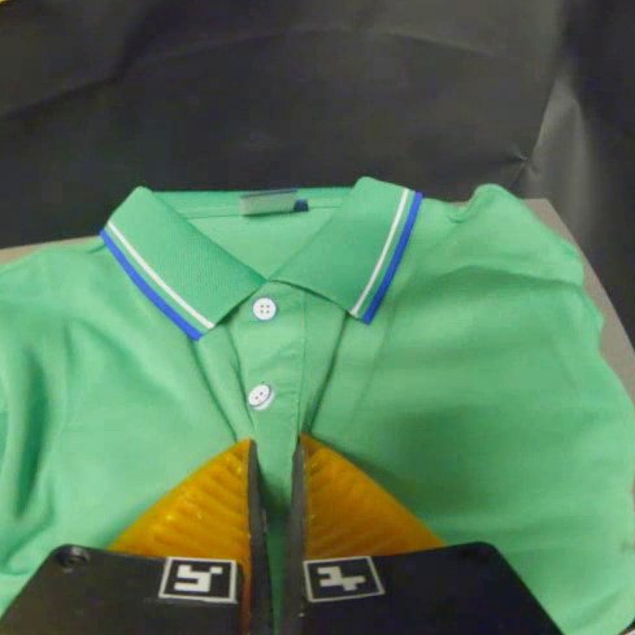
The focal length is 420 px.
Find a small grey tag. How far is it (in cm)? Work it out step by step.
Pixel: (270, 201)
Edge pixels: (240, 205), (306, 201)
Size in pixels = √((306 - 240)² + (205 - 201)²) = 66 px
True size ≈ 3.3 cm
Depth = focal length × true size / size in pixels = 420 × 3.3 / 66 = 21.0 cm
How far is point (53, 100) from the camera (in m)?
0.413
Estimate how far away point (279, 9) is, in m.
0.385
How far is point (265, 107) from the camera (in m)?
0.500
